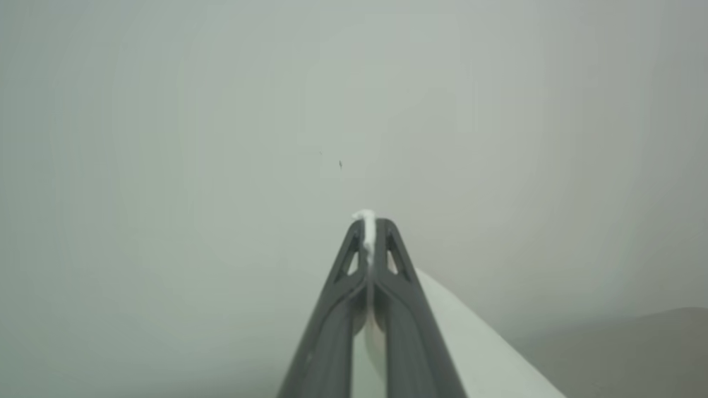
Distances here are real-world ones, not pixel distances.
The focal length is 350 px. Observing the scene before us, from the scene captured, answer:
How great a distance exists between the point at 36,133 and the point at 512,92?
65.2 cm

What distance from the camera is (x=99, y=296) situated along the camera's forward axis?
46.0 cm

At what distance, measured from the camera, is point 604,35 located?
541 mm

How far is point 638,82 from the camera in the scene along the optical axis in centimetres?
57.0

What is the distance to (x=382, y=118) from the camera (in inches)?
19.65

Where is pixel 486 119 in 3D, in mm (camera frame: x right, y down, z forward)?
(208, -124, 532)

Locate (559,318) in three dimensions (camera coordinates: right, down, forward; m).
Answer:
(0.407, 0.236, 0.637)

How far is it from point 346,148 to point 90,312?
42.5 centimetres

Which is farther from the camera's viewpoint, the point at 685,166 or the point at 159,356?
the point at 685,166

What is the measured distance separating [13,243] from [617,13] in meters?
0.945

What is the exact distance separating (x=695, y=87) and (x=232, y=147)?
0.822 metres

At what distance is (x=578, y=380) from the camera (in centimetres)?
38.2

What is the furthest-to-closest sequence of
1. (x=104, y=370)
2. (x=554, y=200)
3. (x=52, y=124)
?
(x=554, y=200)
(x=104, y=370)
(x=52, y=124)

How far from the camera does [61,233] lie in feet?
1.440

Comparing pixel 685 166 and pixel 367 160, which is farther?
pixel 685 166

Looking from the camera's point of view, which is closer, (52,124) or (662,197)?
(52,124)

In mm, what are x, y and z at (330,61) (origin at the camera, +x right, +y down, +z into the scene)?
(-30, -184, 469)

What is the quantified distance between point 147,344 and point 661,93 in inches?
37.33

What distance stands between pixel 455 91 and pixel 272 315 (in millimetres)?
439

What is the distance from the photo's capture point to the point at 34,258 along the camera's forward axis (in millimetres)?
437

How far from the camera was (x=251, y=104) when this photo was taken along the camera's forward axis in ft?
1.512

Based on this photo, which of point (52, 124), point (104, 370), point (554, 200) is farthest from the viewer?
point (554, 200)

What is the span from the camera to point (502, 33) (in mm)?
507
